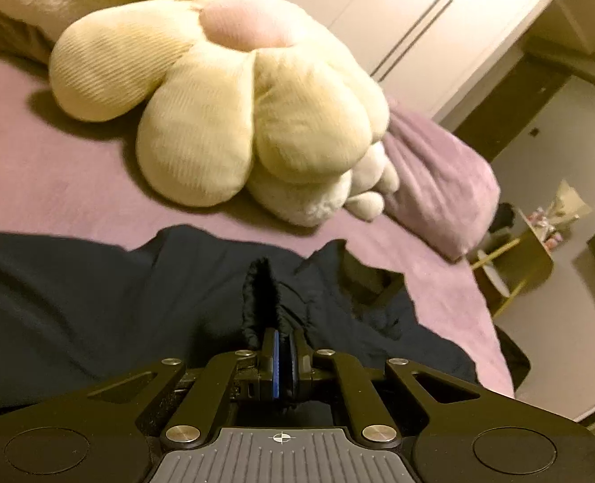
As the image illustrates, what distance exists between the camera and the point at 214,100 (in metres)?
0.342

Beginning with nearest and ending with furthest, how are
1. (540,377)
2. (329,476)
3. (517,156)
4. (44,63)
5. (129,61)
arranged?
(329,476), (129,61), (44,63), (540,377), (517,156)

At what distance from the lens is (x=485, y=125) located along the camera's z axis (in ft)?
9.637

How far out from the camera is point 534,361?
60.89 inches

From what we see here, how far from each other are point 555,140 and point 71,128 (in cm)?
304.3

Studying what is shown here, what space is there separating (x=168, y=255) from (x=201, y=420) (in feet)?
0.728

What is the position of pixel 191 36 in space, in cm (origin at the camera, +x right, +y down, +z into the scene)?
(-12.5, -25.4, 33.9)

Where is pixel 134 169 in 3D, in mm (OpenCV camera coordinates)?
(-199, -91, 370)

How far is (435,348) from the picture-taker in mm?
432

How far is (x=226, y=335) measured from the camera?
25.7cm

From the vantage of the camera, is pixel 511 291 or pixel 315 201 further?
pixel 511 291

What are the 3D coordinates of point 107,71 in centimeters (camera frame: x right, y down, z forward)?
(-21.4, -20.0, 30.2)

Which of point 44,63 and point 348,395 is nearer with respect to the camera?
point 348,395

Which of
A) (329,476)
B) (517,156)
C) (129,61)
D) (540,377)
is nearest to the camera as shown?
(329,476)

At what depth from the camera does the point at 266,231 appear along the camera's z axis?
434 millimetres

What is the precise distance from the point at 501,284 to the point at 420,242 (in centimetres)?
158.0

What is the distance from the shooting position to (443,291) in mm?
641

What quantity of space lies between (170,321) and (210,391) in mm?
175

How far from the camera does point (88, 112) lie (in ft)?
1.080

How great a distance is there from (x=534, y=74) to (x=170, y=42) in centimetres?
373.4

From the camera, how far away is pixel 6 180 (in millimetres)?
237

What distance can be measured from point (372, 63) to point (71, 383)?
6.557 feet

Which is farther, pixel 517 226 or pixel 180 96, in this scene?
pixel 517 226
